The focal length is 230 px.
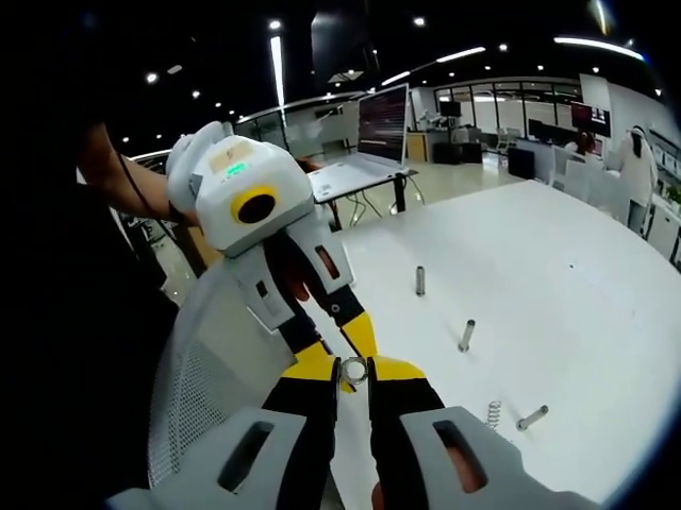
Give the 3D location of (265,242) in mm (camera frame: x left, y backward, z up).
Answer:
(61, -156, 12)

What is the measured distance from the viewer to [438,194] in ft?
9.404

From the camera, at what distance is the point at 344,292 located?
0.151m

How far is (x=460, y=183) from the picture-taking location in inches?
126.20

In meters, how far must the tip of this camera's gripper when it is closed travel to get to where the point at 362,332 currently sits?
0.025

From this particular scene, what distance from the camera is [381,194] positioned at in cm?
321.6

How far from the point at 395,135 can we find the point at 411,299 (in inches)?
17.26

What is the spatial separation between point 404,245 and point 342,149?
577.5cm

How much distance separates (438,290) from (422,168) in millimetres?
4640

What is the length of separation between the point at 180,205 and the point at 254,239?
57 millimetres

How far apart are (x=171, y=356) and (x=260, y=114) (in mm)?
6459

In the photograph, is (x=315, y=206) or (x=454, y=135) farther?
(x=454, y=135)

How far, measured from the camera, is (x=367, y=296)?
40.7cm

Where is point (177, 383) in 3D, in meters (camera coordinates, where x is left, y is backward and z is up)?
(0.174, -0.152, -0.125)

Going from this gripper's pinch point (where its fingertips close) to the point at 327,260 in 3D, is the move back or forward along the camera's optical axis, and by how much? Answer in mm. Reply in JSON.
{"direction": "forward", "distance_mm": 32}

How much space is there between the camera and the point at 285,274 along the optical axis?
0.173 metres

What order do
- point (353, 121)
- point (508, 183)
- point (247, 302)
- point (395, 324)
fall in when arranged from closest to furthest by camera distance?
point (247, 302) → point (395, 324) → point (508, 183) → point (353, 121)

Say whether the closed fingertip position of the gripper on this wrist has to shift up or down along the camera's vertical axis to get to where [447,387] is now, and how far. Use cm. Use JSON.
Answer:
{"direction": "down", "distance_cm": 10.0}

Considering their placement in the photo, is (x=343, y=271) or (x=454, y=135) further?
(x=454, y=135)

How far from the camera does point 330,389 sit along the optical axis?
0.248ft

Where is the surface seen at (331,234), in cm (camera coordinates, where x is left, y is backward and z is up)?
(1.3, -16.1, 1.8)

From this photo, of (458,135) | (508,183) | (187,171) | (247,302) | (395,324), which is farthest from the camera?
(458,135)

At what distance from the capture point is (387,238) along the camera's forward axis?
0.572 m

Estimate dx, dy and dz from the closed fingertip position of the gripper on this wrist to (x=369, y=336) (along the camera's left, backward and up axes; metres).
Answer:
(-0.010, -0.020, 0.010)

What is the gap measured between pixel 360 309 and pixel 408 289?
0.893 feet

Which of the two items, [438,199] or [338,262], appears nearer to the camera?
[338,262]

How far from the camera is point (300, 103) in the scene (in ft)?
15.969
